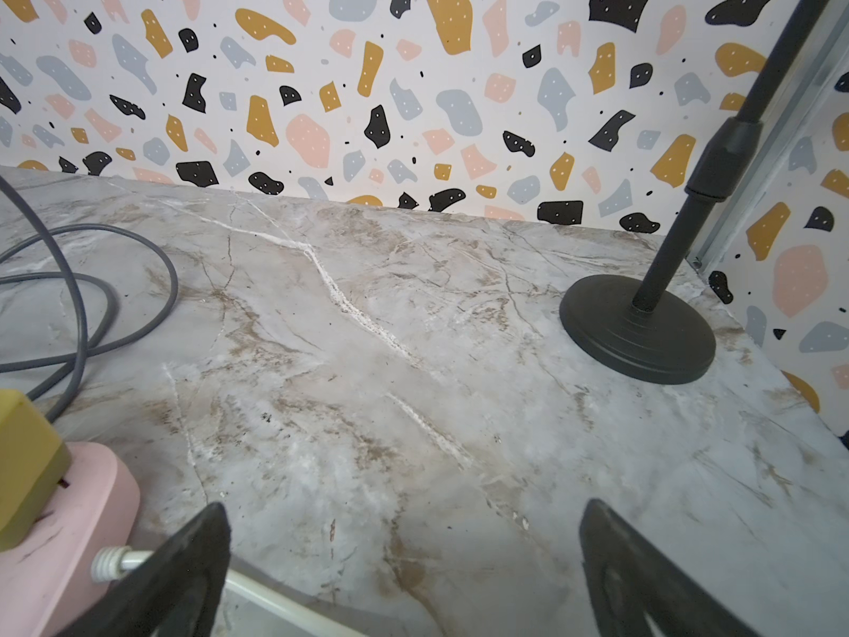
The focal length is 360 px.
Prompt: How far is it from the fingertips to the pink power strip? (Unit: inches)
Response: around 6 inches

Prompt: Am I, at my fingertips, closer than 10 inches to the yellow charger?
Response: yep

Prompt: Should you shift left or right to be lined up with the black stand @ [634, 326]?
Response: right

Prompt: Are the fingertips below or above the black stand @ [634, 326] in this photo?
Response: below

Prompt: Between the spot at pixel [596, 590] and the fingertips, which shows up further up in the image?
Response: the fingertips

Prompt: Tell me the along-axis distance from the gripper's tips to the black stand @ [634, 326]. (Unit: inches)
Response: around 7 inches

